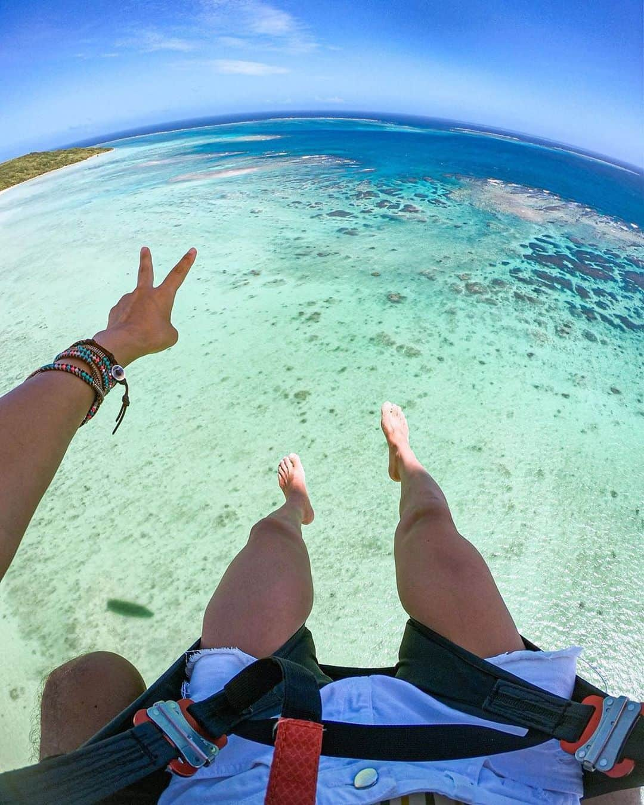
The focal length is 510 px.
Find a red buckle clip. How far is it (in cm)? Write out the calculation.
Location: (182, 735)
Edges: (153, 704), (209, 763)
Size in pixels = √((209 - 153)² + (763 - 704)²) = 81 px
Actual size ≈ 6.9 cm
Depth = focal length × actual size / size in pixels = 510 × 6.9 / 81 = 43.4 cm
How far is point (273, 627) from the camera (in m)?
0.577
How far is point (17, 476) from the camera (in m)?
0.400
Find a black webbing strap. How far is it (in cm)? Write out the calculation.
Location: (401, 740)
Edges: (232, 731), (549, 738)
Size in pixels = √((549 - 232)² + (738 - 731)²) = 317 px
Actual size ≈ 28.1 cm
Depth = focal length × actual size / size in pixels = 510 × 28.1 / 317 = 45.2 cm
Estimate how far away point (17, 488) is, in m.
0.397
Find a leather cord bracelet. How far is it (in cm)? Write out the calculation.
Location: (95, 375)
Edges: (64, 350), (126, 406)
Size in pixels = √((126 - 64)² + (406 - 350)²) = 84 px
Actual size ≈ 8.6 cm
Depth = focal length × actual size / size in pixels = 510 × 8.6 / 84 = 52.2 cm
